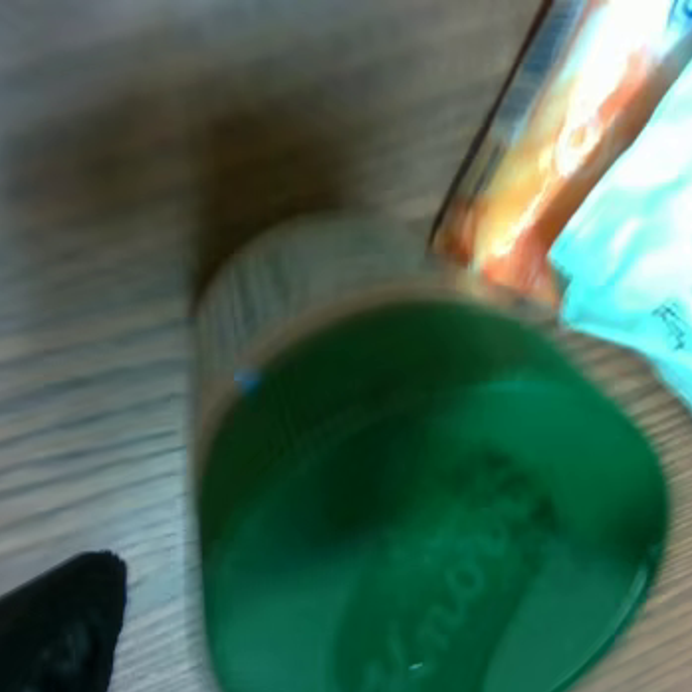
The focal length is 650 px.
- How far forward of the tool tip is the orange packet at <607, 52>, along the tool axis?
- 5.8 cm
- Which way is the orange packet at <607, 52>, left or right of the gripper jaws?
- Right
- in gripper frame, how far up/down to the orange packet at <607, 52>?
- Up by 7.3 cm
